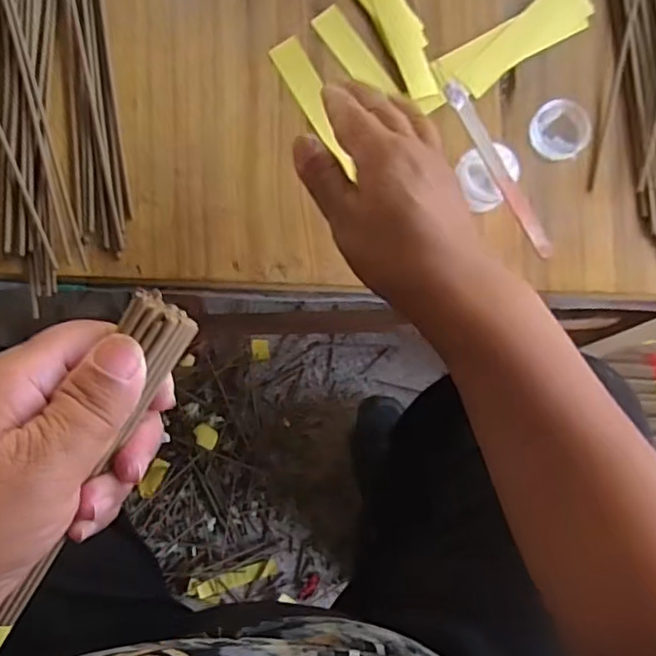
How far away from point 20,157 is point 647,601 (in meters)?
0.39

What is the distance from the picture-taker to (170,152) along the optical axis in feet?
1.31

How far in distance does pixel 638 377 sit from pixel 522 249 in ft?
1.80

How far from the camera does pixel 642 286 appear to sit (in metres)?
0.45

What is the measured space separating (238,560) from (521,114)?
567 millimetres

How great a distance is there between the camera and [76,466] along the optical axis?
0.549 feet

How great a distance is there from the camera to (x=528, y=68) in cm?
47.2

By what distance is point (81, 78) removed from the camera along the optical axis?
39.2cm

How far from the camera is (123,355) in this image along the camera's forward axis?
0.601ft

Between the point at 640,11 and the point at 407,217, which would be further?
the point at 640,11

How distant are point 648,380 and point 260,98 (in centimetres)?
68.7

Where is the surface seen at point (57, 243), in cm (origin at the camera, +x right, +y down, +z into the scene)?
(-16.4, -4.9, 36.0)

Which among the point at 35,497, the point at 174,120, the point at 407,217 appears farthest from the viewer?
the point at 174,120

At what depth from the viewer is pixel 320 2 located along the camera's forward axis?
450 mm

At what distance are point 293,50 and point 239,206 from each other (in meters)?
0.11

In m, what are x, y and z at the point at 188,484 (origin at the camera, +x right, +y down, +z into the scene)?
(-0.181, 0.203, 0.740)

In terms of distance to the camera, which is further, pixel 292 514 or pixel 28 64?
pixel 292 514

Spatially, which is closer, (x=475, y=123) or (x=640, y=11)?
(x=475, y=123)

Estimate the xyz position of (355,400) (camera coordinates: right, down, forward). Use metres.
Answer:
(0.031, 0.105, 0.834)

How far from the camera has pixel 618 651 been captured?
0.830 feet

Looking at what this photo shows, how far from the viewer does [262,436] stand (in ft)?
2.58

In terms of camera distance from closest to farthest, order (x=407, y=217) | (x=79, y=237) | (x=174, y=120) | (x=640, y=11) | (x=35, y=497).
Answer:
(x=35, y=497), (x=407, y=217), (x=79, y=237), (x=174, y=120), (x=640, y=11)

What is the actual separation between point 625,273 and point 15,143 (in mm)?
395
